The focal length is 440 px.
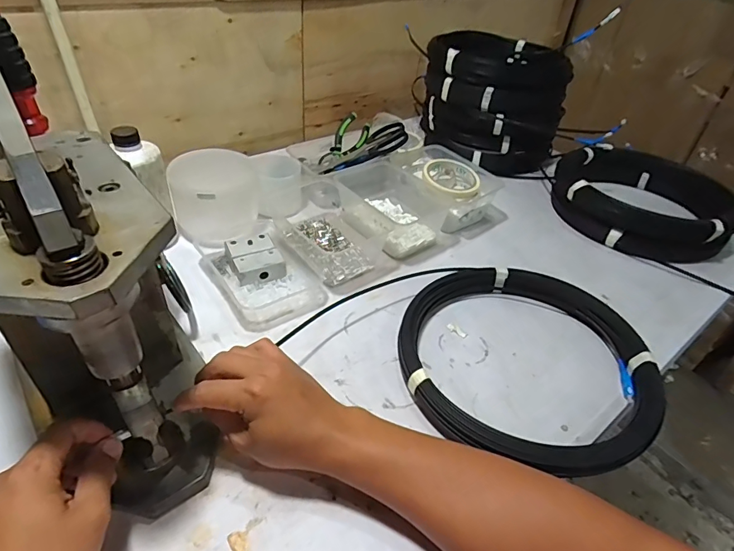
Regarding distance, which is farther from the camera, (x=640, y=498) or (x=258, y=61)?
(x=640, y=498)

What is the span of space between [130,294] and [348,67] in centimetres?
88.7

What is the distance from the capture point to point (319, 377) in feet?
1.610

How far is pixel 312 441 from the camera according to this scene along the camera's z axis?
35.4cm

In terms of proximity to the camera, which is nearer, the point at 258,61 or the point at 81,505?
the point at 81,505

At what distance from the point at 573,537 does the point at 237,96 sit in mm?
925

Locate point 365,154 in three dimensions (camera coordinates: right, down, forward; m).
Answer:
(-0.003, -0.205, 0.751)

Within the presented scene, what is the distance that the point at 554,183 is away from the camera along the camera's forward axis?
0.792 meters

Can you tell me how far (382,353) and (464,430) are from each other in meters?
0.137

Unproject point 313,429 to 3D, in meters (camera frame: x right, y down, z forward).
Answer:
(-0.043, 0.124, 0.355)

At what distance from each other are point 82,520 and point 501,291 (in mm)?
500

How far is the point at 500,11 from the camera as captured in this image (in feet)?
3.899

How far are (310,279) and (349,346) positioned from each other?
0.124 m

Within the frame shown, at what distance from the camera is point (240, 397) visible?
343mm

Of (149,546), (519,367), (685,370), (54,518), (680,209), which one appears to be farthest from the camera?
(685,370)

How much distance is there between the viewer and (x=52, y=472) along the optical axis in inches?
11.59

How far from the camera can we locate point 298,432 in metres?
0.353

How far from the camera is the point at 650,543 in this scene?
0.300 metres

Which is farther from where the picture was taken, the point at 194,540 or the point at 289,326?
the point at 289,326

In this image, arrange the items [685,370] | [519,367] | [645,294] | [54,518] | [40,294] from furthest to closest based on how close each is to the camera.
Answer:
[685,370], [645,294], [519,367], [54,518], [40,294]

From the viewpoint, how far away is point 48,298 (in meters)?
0.243

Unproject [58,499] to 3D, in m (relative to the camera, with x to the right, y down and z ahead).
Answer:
(-0.201, 0.146, 0.289)

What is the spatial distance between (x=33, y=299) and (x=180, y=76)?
2.367 feet
